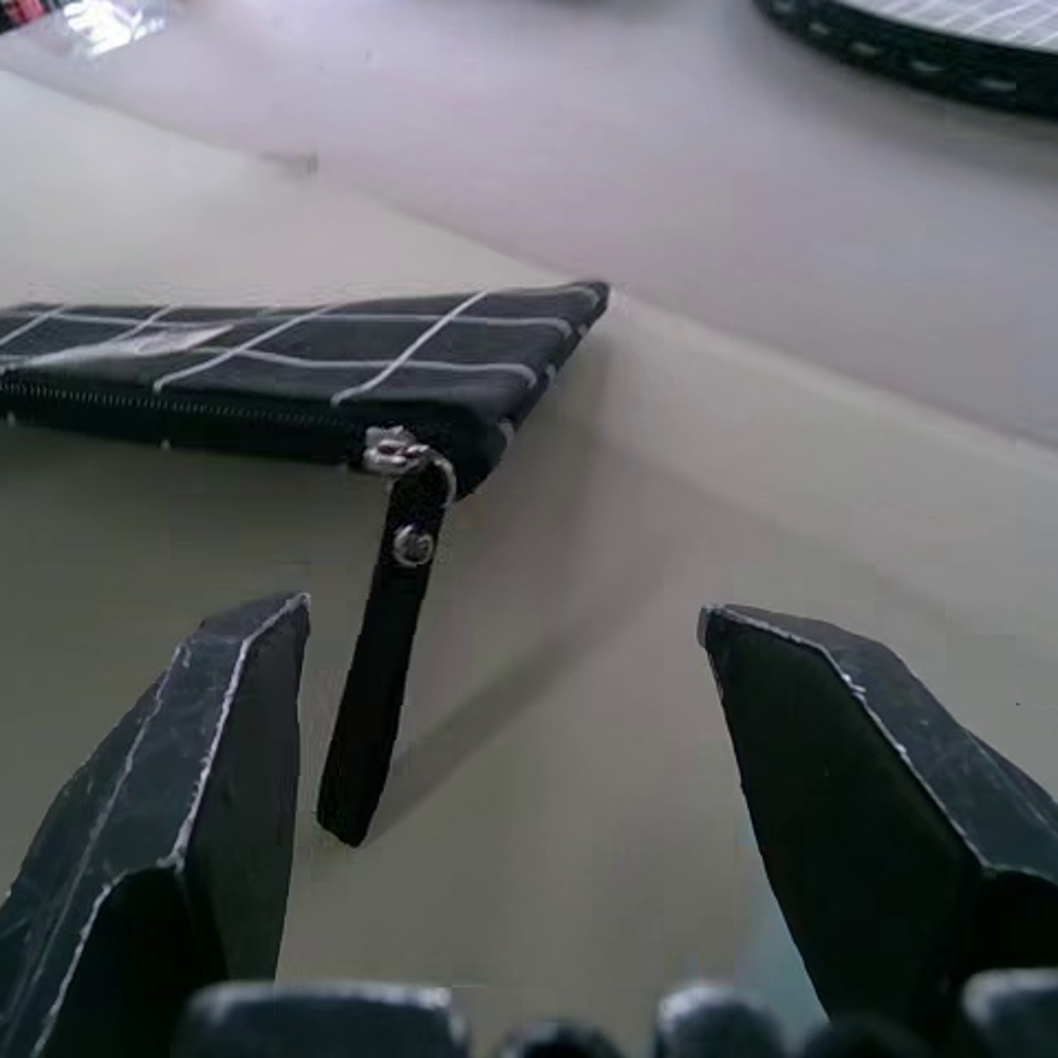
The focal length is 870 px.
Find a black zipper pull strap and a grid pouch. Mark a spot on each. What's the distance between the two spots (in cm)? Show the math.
Black zipper pull strap: at (424, 479), depth ≈ 14.0 cm
Grid pouch: at (214, 373), depth ≈ 17.1 cm
Gap across the image ≈ 4.8 cm
Depth gap = 17.1 - 14.0 = 3.1 cm
Straight-line distance = √(gap across the image² + depth gap²) = √(4.8² + 3.1²) = 5.7 cm
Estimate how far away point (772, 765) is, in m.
0.085
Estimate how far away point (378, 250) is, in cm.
28.0
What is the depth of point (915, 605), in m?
0.158
